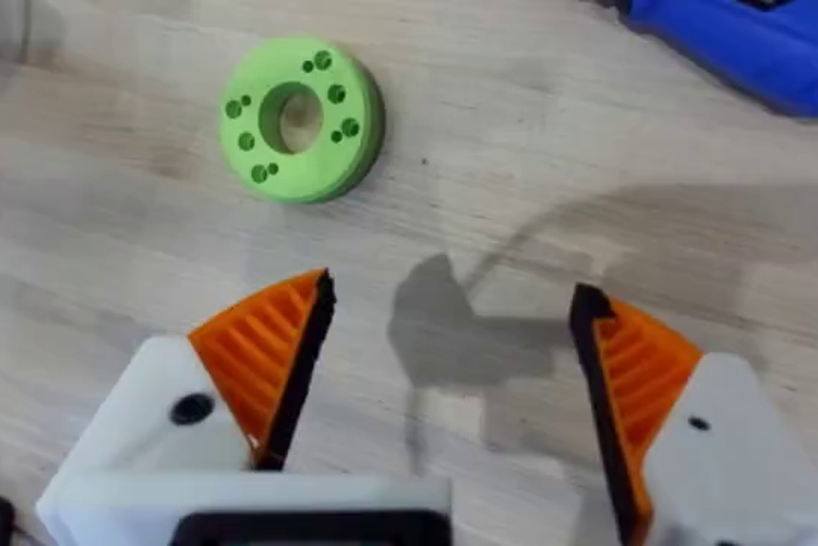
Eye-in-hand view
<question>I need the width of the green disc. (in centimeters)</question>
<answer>8.9cm</answer>
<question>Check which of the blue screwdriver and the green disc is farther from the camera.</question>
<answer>The green disc</answer>
